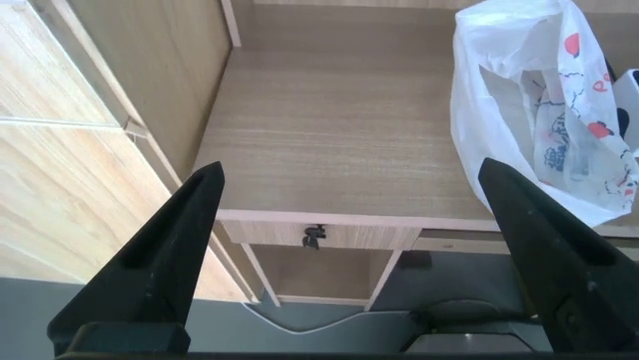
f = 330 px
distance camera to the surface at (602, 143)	41.3 centimetres
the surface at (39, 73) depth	29.1 centimetres
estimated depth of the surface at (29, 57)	27.6 centimetres
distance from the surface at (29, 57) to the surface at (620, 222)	64.9 centimetres
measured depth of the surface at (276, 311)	103.3 centimetres
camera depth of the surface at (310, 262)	99.0 centimetres
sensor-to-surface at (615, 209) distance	33.9 centimetres
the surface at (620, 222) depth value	41.1 centimetres
